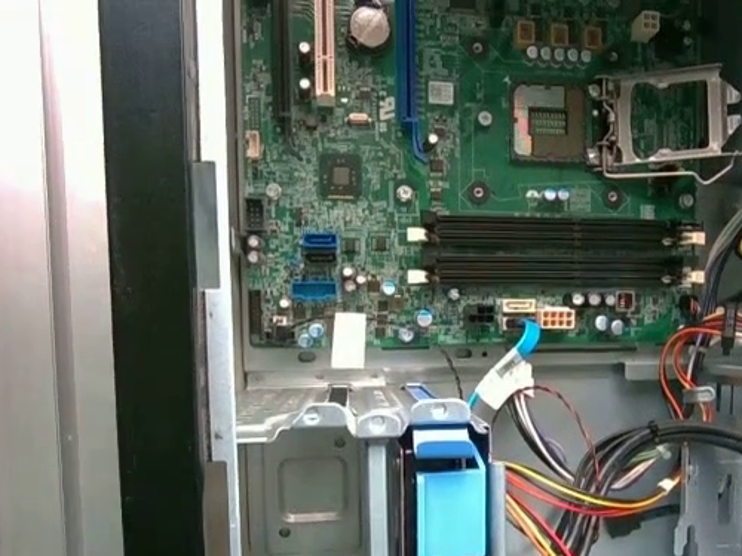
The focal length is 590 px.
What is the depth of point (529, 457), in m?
0.331
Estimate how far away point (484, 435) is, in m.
0.180
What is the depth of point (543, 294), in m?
0.318
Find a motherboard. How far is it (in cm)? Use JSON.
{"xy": [431, 194], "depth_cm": 30.5}
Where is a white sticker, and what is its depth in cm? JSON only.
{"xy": [347, 350], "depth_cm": 24.4}
